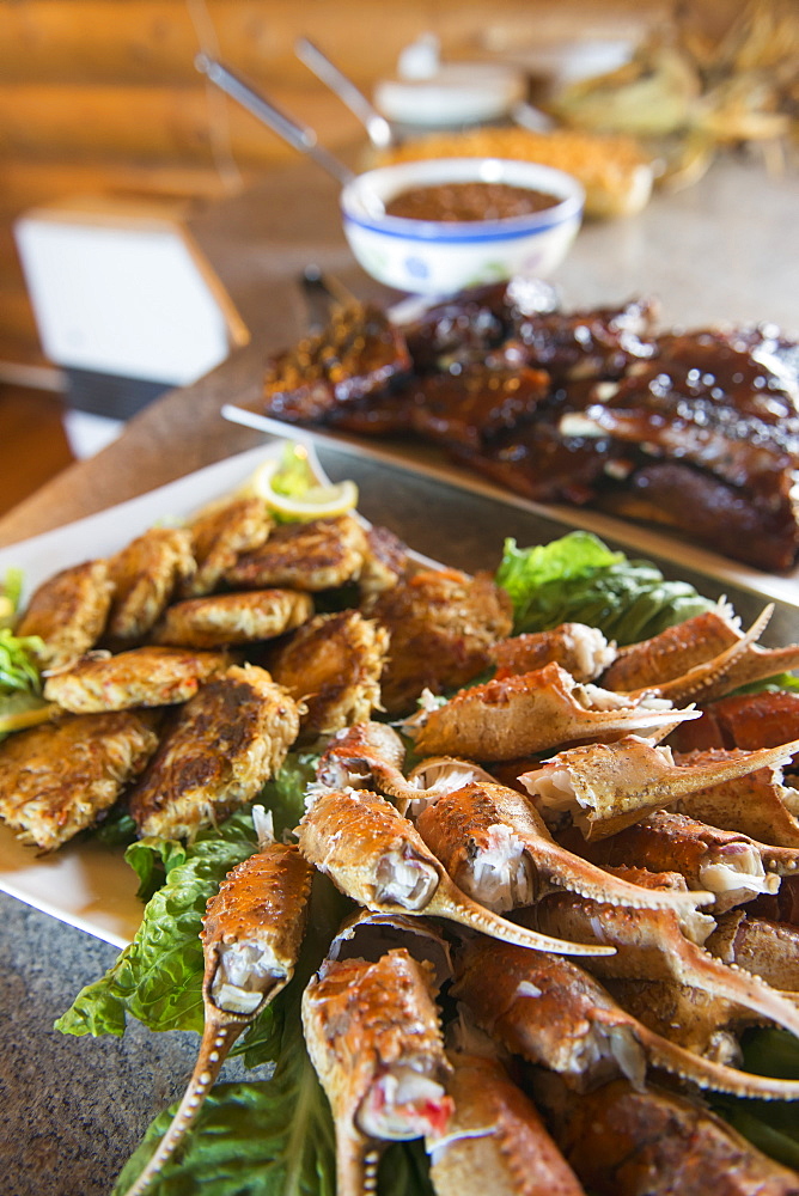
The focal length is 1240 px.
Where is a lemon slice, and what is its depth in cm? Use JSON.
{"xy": [299, 489], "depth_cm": 57.7}
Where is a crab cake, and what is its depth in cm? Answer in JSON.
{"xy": [133, 678], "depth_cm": 45.3}
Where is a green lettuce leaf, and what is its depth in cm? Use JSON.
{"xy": [177, 921], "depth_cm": 40.0}
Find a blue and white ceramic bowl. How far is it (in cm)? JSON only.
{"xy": [458, 239], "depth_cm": 72.5}
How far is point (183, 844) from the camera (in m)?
0.430
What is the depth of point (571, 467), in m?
0.591
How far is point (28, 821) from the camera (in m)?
0.428
